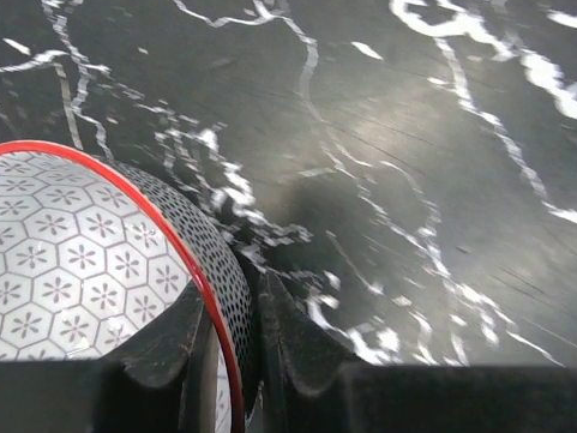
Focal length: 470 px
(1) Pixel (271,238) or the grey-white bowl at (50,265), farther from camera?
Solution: Pixel (271,238).
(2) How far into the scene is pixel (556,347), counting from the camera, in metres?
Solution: 0.175 metres.
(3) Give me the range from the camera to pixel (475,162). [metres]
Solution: 0.174 metres.
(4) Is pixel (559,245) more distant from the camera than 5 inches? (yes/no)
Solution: Yes.
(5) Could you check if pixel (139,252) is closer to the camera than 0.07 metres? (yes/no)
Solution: No.
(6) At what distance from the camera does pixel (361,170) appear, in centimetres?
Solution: 17.7 centimetres.
